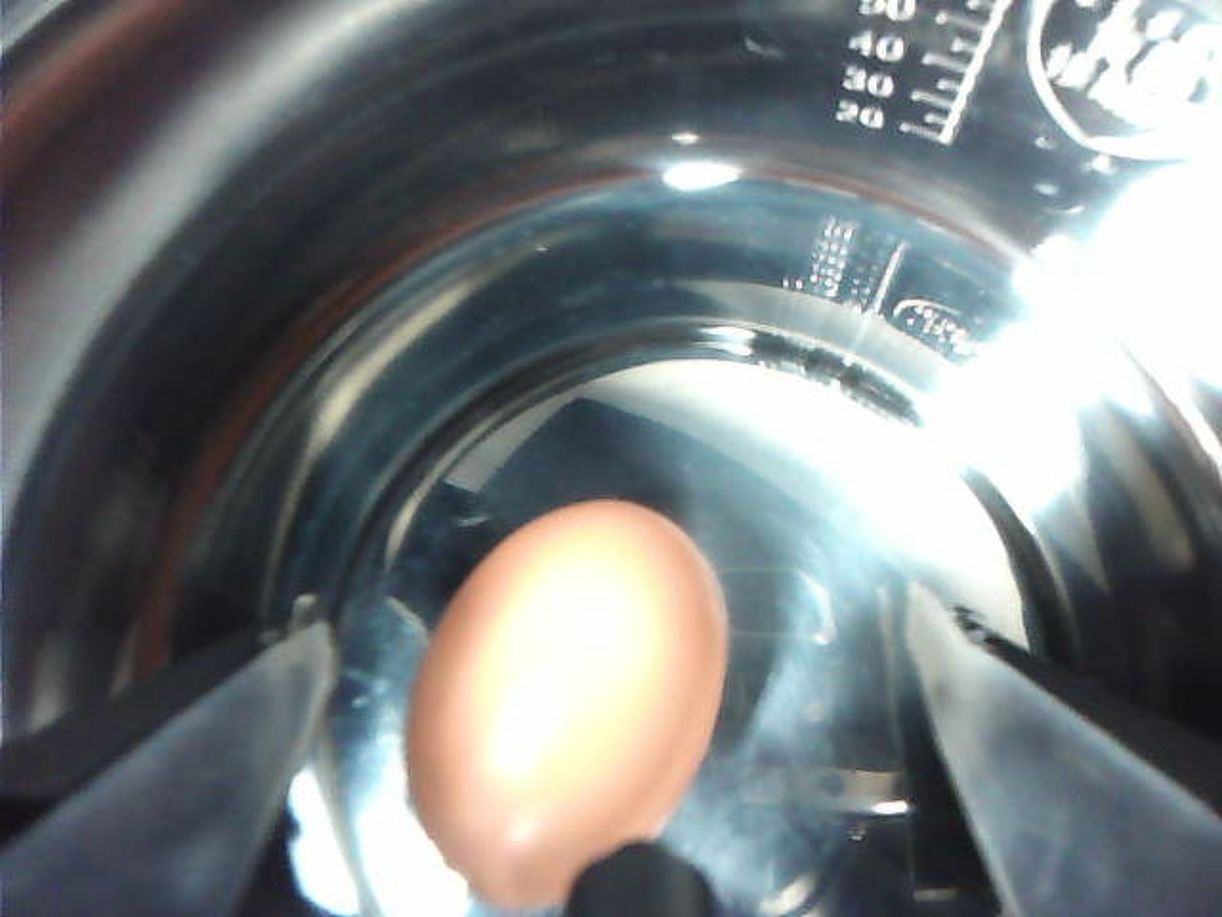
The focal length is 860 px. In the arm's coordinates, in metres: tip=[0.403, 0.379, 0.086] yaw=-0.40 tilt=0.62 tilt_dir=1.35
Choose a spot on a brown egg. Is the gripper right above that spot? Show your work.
Brown egg: at (568, 698)
Going straight down, the gripper lands at: (625, 622)
Gap right in the picture: about -0.004 m
Gap up in the picture: about -0.010 m
Picture right, in the arm's axes = (cos(yaw), sin(yaw)) = (cos(-0.40), sin(-0.40)) = (0.921, -0.389)
Picture up, in the arm's axes = (-sin(yaw), cos(yaw)) = (0.389, 0.921)
Move = gap right * picture right + gap up * picture up = -0.004 * (0.921, -0.389) + (-0.010) * (0.389, 0.921) = (-0.008, -0.008) m
Goal = tip + move = (0.403, 0.379) + (-0.008, -0.008) = (0.395, 0.371) m
Length of the move = sqrt((-0.008)^2 + (-0.008)^2) = 0.011 m
Lined up (within 0.02 m)? 0.011 < 0.02, so yes
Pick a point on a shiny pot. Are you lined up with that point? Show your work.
Shiny pot: at (573, 249)
Going straight down, the gripper lands at: (625, 622)
Gap right in the picture: about -0.009 m
Gap up in the picture: about 0.060 m
Picture right, in the arm's axes = (cos(yaw), sin(yaw)) = (cos(-0.40), sin(-0.40)) = (0.921, -0.389)
Picture up, in the arm's axes = (-sin(yaw), cos(yaw)) = (0.389, 0.921)
Move = gap right * picture right + gap up * picture up = -0.009 * (0.921, -0.389) + 0.060 * (0.389, 0.921) = (0.015, 0.059) m
Goal = tip + move = (0.403, 0.379) + (0.015, 0.059) = (0.418, 0.438) m
Length of the move = sqrt(0.015^2 + 0.059^2) = 0.061 m
Lined up (within 0.02 m)? 0.061 >= 0.02, so no
